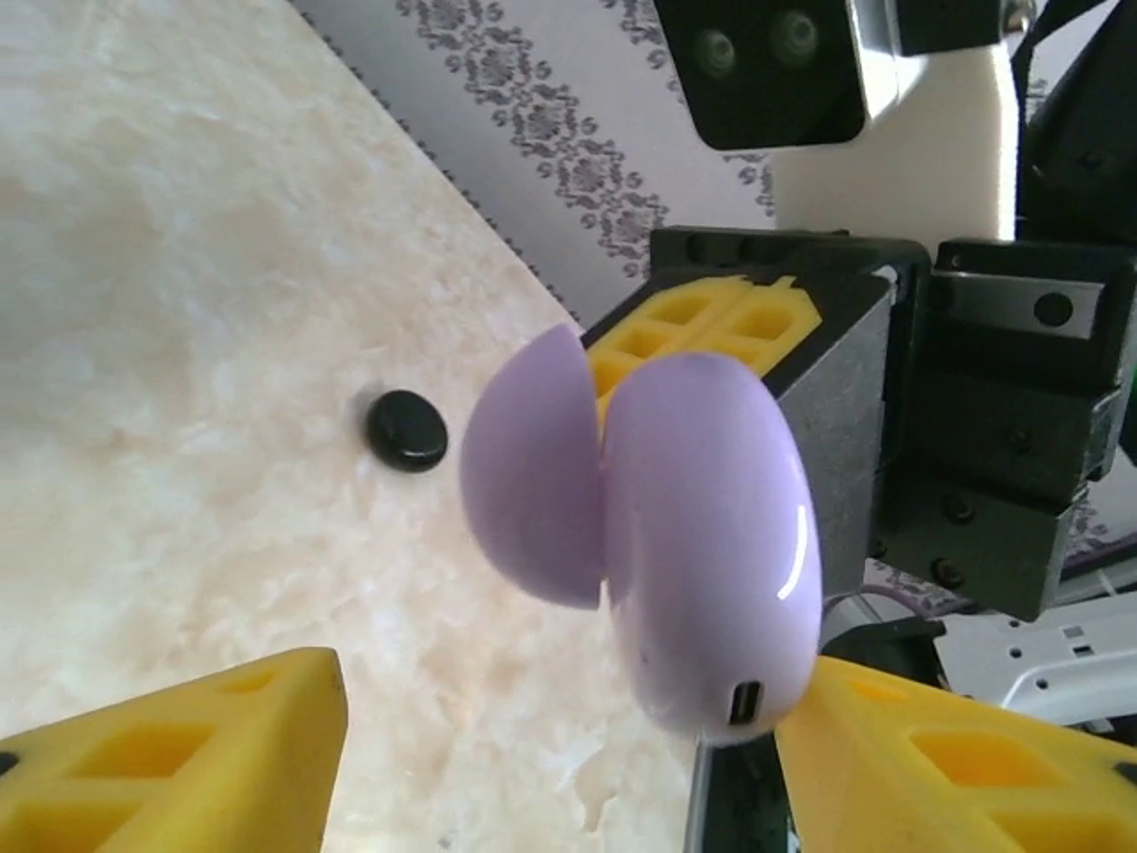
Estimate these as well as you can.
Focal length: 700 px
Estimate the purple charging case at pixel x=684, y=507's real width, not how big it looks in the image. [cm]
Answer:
5.0
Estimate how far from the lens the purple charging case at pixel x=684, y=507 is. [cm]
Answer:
7.0
